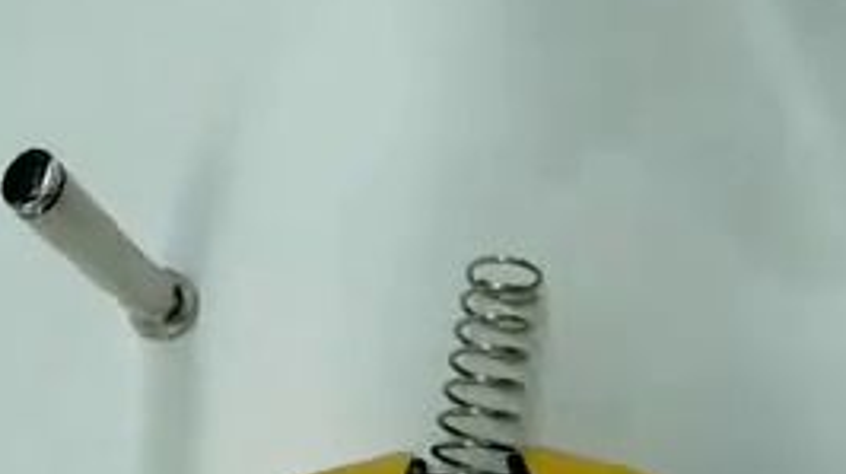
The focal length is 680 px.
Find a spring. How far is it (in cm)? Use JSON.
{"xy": [504, 284], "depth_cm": 14.8}
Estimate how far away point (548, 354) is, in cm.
14.0
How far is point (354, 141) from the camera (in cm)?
17.1
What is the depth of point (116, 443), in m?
0.13
